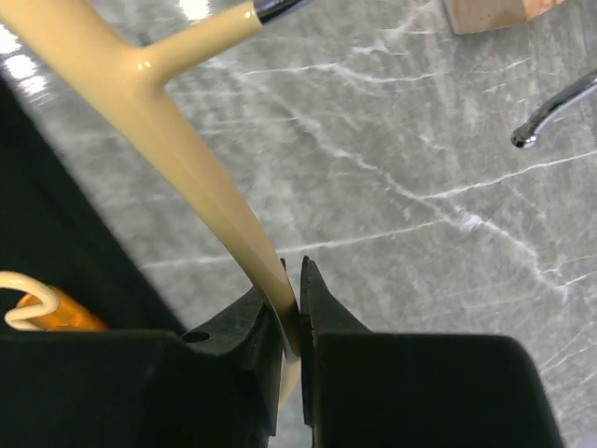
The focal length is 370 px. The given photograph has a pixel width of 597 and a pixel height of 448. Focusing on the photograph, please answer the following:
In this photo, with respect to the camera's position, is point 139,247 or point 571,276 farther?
point 571,276

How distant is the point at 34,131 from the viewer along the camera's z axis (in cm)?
17.2

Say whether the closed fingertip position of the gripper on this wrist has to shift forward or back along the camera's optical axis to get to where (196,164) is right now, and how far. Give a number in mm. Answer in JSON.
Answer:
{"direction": "back", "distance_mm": 77}

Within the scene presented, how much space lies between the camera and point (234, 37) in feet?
0.221

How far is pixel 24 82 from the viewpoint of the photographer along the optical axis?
165 mm

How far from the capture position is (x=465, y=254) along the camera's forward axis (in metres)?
0.276

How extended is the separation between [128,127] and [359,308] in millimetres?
227

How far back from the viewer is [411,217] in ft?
0.821

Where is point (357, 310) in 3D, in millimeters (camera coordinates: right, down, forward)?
(38, 64, 265)

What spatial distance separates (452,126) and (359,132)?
0.215 ft

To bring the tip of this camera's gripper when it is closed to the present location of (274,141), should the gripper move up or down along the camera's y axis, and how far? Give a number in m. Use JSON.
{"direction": "up", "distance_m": 0.064}

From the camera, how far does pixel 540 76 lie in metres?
0.240

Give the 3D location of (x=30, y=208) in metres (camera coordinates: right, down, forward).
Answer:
(-0.136, -0.007, 0.180)

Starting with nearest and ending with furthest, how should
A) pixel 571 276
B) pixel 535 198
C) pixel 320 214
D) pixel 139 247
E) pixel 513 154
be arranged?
pixel 139 247, pixel 320 214, pixel 513 154, pixel 535 198, pixel 571 276

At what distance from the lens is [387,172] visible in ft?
0.765

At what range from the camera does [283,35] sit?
0.188 meters

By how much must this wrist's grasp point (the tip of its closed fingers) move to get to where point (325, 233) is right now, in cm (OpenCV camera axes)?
(1.8, -1.1, 8.7)

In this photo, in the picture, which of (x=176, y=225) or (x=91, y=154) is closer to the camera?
(x=91, y=154)

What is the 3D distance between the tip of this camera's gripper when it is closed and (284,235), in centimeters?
8.0

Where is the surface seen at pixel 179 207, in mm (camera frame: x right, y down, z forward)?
(-70, -8, 204)

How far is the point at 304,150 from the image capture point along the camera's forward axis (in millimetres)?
213

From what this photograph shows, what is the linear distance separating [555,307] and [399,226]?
19.6 cm

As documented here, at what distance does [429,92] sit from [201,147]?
7.39 inches

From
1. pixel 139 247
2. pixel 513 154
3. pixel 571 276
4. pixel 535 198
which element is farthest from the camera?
pixel 571 276

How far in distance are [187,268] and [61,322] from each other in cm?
6.8

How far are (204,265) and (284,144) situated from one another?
8.6cm
